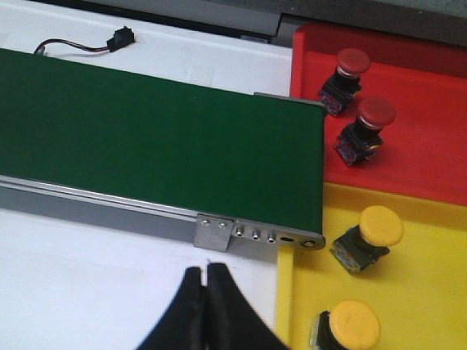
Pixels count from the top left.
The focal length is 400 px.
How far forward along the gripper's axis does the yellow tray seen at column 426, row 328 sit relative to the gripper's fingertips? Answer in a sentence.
Depth-wise, along the approach, the yellow tray seen at column 426, row 328 lies in front of the fingers by 21.3cm.
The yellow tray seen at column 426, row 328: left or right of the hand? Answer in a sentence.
Compared with the jaws, the yellow tray seen at column 426, row 328 is off to the right.
